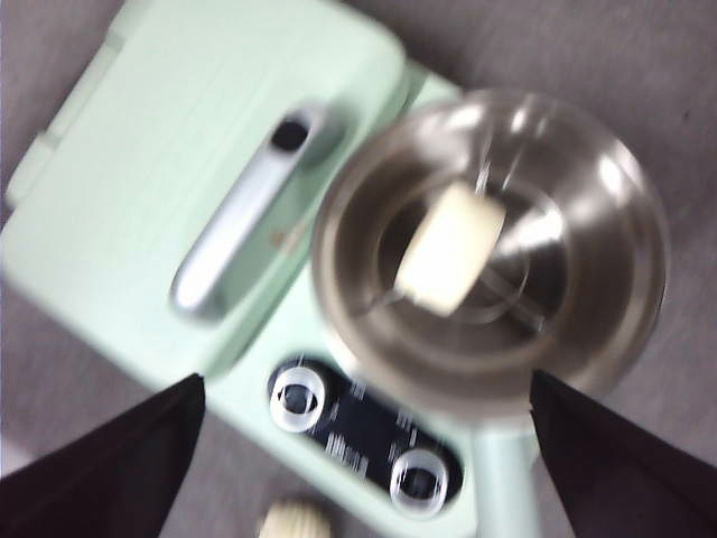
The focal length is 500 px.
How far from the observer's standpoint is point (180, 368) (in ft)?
0.949

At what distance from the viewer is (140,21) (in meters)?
0.301

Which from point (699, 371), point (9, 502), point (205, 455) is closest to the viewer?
point (9, 502)

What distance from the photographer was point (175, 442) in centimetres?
10.6

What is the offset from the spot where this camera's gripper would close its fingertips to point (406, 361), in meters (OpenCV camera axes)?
(0.017, 0.015, 0.118)

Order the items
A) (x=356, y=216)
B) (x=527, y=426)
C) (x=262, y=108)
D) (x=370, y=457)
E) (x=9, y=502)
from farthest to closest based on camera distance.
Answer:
1. (x=370, y=457)
2. (x=262, y=108)
3. (x=356, y=216)
4. (x=527, y=426)
5. (x=9, y=502)

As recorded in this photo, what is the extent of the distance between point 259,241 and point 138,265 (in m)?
0.075

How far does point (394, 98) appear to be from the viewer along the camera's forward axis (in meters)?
0.288

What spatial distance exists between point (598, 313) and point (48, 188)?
1.014 ft

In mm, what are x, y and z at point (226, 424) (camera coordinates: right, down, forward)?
(-104, 116, 375)

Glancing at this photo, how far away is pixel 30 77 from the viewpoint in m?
0.405

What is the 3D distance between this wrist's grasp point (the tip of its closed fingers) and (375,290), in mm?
129

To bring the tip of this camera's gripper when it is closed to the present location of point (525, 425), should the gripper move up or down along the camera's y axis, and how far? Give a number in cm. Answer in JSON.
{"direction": "down", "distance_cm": 3.8}

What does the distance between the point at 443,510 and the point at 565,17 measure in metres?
0.344

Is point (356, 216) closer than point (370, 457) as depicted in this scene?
Yes

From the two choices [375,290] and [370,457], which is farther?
[370,457]

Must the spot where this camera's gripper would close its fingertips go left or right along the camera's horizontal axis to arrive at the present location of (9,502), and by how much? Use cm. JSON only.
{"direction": "left", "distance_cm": 5.1}

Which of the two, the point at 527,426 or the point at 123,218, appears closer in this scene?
the point at 527,426

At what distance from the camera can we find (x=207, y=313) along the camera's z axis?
10.63 inches

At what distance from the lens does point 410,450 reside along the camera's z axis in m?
0.293

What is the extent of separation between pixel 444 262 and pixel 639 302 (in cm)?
8.4

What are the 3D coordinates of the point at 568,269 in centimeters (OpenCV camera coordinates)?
(9.8, 0.1, 24.6)

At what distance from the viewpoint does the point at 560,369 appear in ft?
0.742

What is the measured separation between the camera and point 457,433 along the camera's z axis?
11.95 inches

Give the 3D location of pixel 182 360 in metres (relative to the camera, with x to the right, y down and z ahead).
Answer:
(-0.106, 0.053, 0.289)

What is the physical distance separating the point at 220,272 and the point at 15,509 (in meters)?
0.188

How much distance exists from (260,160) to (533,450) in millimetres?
204
